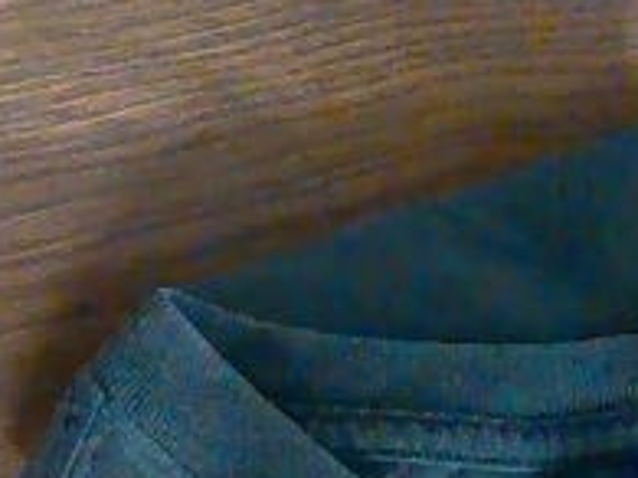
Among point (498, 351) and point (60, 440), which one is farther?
point (498, 351)

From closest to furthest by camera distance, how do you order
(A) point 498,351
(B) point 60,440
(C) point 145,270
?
(B) point 60,440 → (A) point 498,351 → (C) point 145,270

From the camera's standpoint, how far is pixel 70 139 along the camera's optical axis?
230 mm

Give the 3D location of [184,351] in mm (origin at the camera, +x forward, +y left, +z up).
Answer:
(197, 25, -21)

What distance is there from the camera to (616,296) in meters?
0.25

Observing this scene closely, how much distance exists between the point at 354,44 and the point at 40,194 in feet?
0.28

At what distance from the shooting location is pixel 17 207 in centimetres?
22.5

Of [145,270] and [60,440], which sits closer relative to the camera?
[60,440]

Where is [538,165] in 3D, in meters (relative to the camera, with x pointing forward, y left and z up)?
(0.265, -0.048, 0.016)

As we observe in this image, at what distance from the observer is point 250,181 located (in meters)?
0.25

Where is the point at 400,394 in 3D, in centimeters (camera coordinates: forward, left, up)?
(21.1, -1.5, -3.0)

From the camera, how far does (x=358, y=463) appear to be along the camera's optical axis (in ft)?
0.67

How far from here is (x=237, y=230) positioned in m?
0.25

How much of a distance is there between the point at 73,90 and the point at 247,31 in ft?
0.14

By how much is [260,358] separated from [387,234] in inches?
1.95

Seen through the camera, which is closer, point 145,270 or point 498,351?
point 498,351

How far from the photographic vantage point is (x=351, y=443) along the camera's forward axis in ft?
0.67

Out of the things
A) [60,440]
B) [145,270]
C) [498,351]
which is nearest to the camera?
[60,440]

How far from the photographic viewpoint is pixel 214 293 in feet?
0.72

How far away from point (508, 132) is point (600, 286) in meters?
0.06

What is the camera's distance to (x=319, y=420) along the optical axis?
0.20 meters

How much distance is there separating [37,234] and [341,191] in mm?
77

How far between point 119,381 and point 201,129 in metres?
0.07
